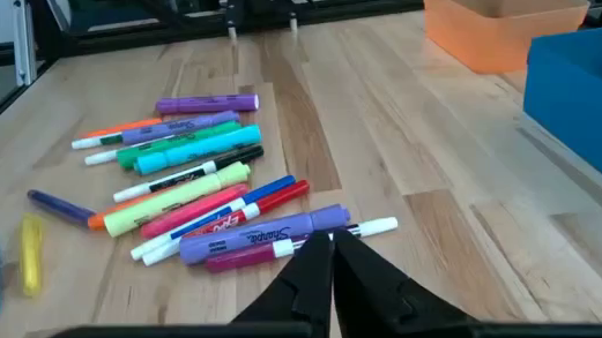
What's the hand-relative offset to the purple marker at <202, 247>?
=> Left by 7.5 centimeters / down by 7.9 centimeters / forward by 13.1 centimeters.
What's the hand-relative offset to the yellow marker at <30, 261>?
=> Left by 20.5 centimeters / down by 9.5 centimeters / forward by 13.7 centimeters.
What is the remaining forward travel for the fingers to reach the blue marker at <150, 163>?
=> Roughly 23.8 centimeters.
The gripper must shift which way to line up with the blue marker at <150, 163>, left or right?
=> Left.
